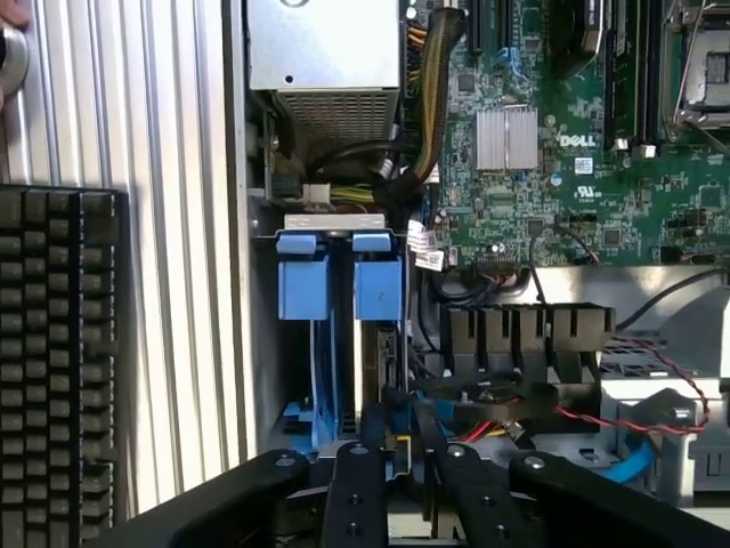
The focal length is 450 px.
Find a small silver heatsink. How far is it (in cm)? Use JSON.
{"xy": [505, 137], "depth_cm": 32.4}
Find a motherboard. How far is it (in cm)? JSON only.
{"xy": [543, 148], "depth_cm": 33.1}
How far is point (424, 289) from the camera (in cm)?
34.1
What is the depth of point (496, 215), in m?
0.34
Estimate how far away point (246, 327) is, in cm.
19.0
